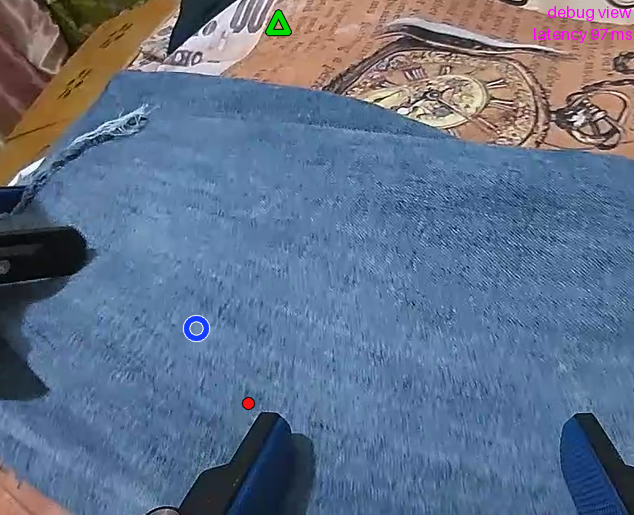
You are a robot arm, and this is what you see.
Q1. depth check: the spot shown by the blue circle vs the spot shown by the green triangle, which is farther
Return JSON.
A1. {"answer": "spot shown by the green triangle"}

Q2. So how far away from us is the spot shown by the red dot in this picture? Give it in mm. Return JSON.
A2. {"answer_mm": 133}

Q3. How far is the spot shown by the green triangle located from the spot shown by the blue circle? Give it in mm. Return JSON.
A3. {"answer_mm": 280}

